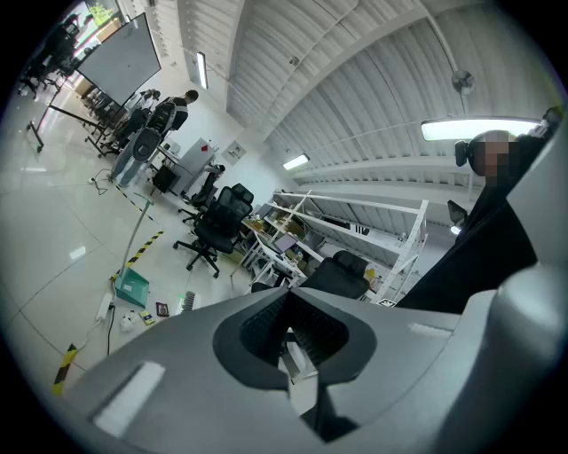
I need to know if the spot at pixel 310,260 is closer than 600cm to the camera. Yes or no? Yes
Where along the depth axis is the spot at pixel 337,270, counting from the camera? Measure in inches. Estimated at 46.6in.
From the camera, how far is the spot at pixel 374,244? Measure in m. Depth: 1.219m.
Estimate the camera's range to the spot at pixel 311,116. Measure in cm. Approximately 214.6cm.
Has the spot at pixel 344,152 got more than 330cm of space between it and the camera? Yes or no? No
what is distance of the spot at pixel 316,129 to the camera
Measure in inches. Approximately 93.3in.
